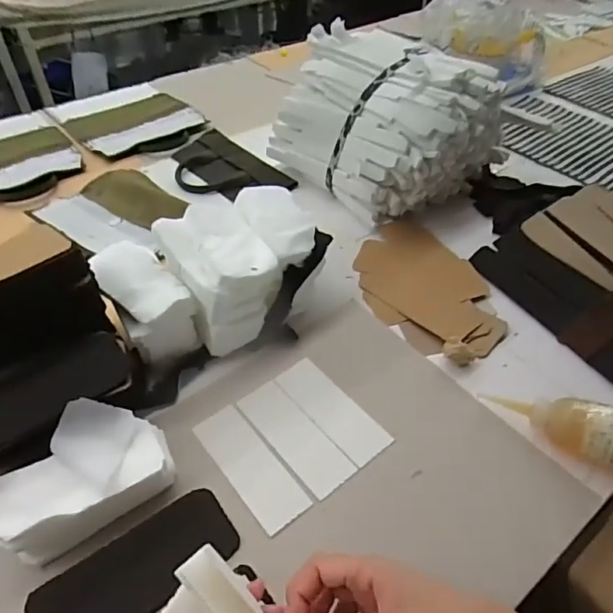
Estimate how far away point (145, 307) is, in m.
0.573
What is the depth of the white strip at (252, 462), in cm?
52.4
